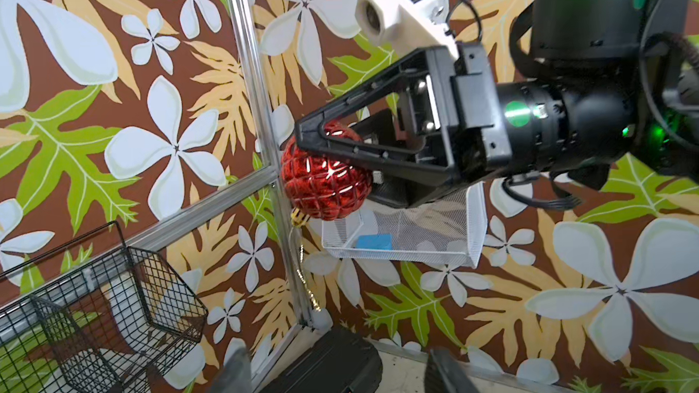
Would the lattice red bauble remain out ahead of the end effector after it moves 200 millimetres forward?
nope
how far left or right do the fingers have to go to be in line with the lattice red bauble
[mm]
left 7 millimetres
